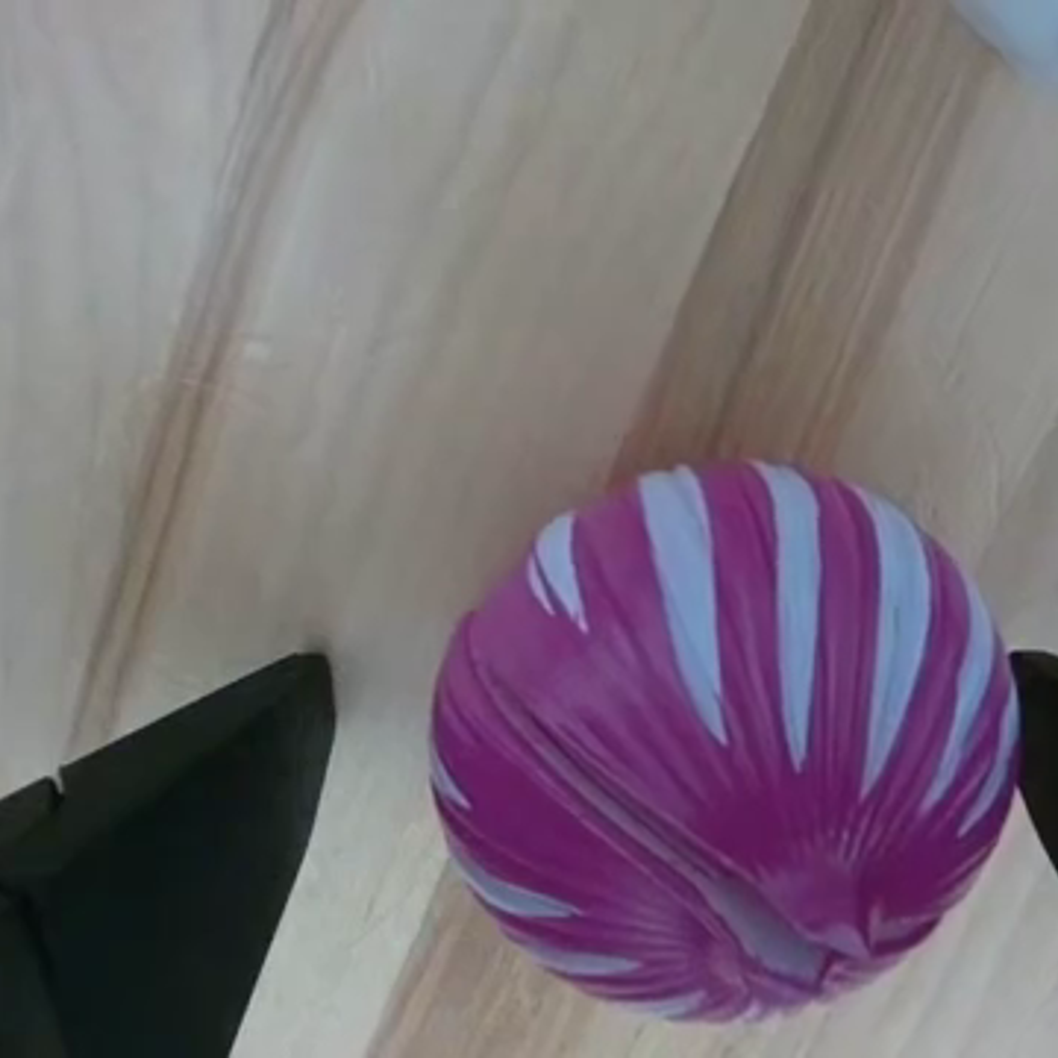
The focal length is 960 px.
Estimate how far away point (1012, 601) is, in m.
0.121
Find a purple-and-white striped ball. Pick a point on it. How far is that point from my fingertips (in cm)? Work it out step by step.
Where the fingertips would meet: pixel (674, 704), depth ≈ 11.0 cm
Purple-and-white striped ball: pixel (727, 695), depth ≈ 7.8 cm
Forward = object depth − fingertip depth = 7.8 − 11.0 = -3.2 cm
Right of the fingertips ≈ 0.1 cm
Down from the fingertips ≈ -0.6 cm
Distance = √(forward² + right² + down²) = √((-3.2)² + 0.1² + (-0.6)²) = 3.3 cm
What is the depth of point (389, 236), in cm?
9.8
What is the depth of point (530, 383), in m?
0.104
